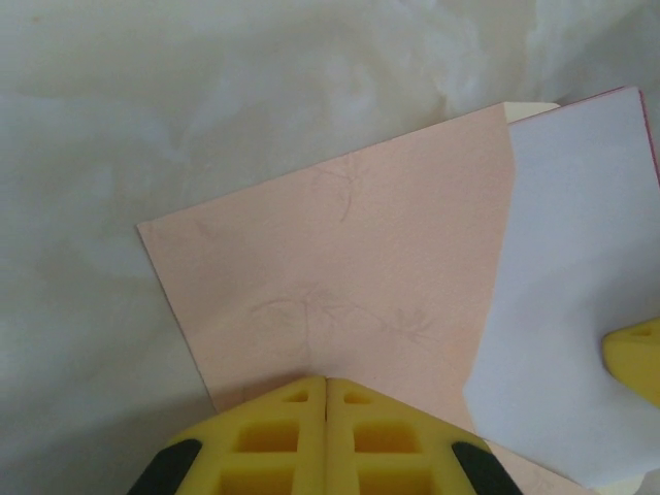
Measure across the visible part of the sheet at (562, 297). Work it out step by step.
Actual size ~ 12.1 cm
Edges: (562, 108), (562, 473)
Size in pixels = 473 - 108 = 365 px
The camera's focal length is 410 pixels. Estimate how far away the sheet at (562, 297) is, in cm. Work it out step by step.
Depth = focal length * actual size / size in pixels = 410 * 12.1 / 365 = 13.6 cm
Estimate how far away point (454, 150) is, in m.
0.114
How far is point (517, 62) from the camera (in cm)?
13.0
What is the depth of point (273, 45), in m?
0.089
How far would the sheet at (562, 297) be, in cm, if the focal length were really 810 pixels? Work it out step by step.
Depth = focal length * actual size / size in pixels = 810 * 12.1 / 365 = 26.9 cm
